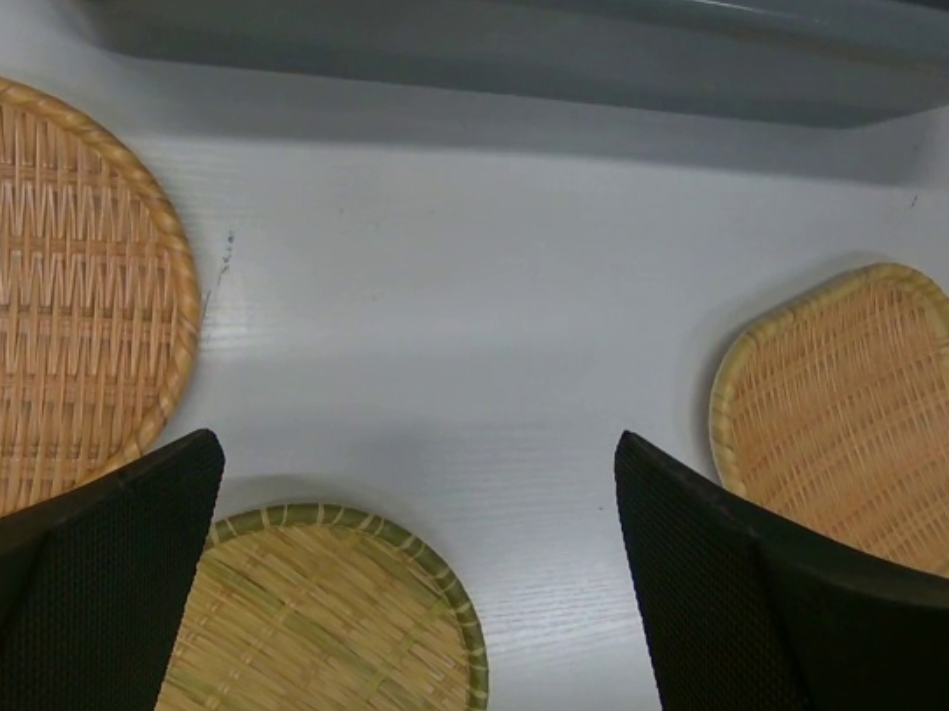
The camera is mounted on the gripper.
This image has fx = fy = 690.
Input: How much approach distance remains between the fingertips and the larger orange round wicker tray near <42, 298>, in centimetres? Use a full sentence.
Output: Projected onto the approach axis, the distance from the fingertips to the larger orange round wicker tray near <42, 298> comes to 10.9 cm.
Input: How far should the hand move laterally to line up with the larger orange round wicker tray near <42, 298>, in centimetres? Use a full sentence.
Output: The arm's lateral step to align the jaws with the larger orange round wicker tray near <42, 298> is 15.3 cm left.
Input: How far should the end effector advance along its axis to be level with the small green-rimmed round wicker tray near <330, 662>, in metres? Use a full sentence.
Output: The forward offset of the small green-rimmed round wicker tray near <330, 662> from the gripper's fingertips along the approach axis is 0.011 m.
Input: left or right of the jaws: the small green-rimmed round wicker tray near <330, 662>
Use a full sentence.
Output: Relative to the gripper, the small green-rimmed round wicker tray near <330, 662> is on the left.
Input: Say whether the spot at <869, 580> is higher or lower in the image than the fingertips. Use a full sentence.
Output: In the image, the spot at <869, 580> appears lower than the fingertips.
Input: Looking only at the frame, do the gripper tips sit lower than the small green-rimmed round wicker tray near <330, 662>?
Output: No.
